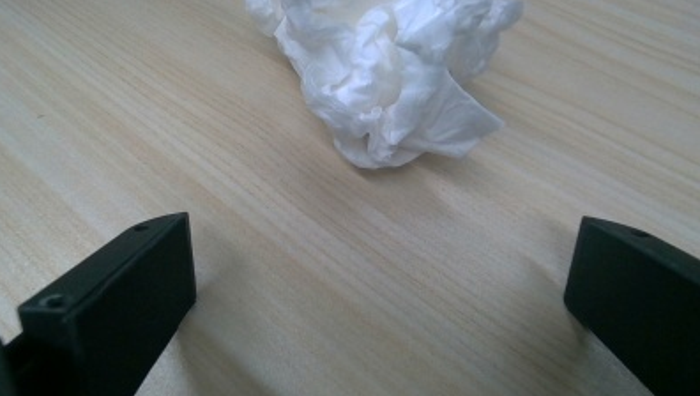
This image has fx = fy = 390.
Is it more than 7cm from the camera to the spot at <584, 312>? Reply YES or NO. YES.
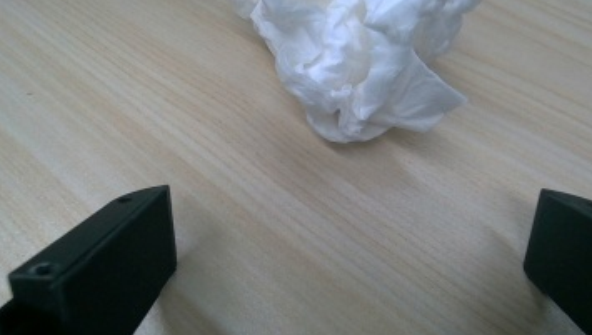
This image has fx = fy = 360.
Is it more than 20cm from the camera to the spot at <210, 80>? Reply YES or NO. NO.
